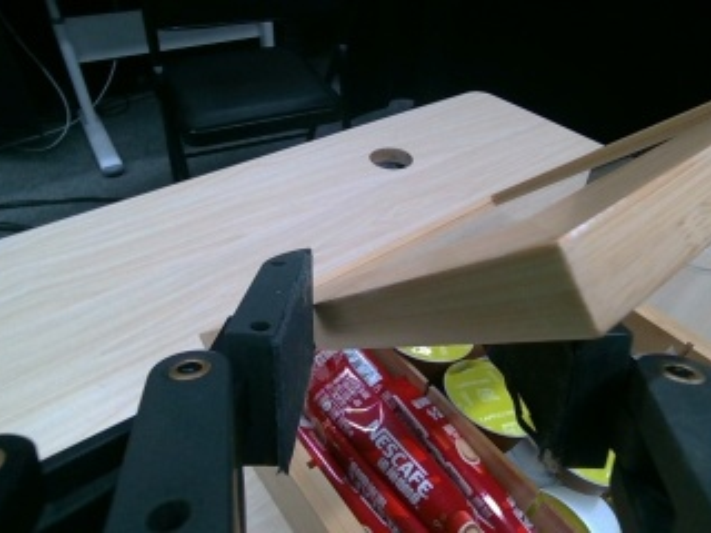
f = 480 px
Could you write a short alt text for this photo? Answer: A black gripper reaches over a wooden box of red Nescafé sachets and green-lidded capsules on a pale table.
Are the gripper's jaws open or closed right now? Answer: Open, with jaws apart
Check which of the surface at (49,174) and the red stick sachets @ (385,436) is farther from the camera. Answer in a sentence. Answer: The farther one is the surface at (49,174).
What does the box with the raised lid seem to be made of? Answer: It seems to be made of light-coloured wood, possibly bamboo.
